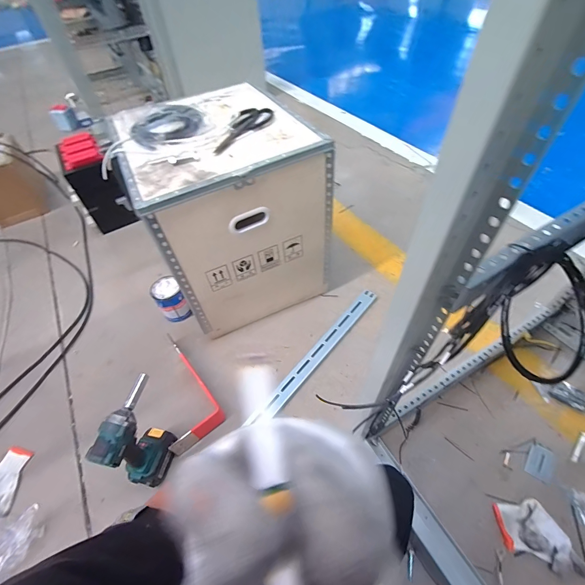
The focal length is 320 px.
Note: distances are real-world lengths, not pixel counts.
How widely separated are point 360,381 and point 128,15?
239.2 centimetres

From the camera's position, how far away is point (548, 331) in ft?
3.31

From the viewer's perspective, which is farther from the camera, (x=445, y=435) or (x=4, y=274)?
(x=4, y=274)

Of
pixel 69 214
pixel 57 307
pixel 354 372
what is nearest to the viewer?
pixel 354 372

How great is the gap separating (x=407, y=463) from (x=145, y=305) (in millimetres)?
950

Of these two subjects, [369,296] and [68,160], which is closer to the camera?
[369,296]

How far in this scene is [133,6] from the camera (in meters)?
1.82

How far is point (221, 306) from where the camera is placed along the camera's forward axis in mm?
930

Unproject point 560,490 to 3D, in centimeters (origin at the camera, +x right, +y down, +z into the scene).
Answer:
(64.4, 47.6, 76.2)

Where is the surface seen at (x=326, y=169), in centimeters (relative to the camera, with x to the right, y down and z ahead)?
(8.0, -29.2, 76.5)

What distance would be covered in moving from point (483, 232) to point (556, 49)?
0.14 meters

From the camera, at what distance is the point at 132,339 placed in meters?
1.05

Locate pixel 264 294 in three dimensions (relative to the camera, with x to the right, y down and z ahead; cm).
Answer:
(-8.8, 0.8, 98.6)

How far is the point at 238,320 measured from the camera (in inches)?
40.29

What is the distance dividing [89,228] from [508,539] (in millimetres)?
1737

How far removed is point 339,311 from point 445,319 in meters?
0.66

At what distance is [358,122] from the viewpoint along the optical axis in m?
2.04

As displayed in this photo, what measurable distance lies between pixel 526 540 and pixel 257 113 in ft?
3.85

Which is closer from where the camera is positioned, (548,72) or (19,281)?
(548,72)

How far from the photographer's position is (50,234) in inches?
58.12

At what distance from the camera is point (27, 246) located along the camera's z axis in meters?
1.36

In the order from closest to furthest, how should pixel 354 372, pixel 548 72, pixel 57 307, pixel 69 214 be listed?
pixel 548 72 → pixel 354 372 → pixel 57 307 → pixel 69 214

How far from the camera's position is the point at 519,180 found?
268mm
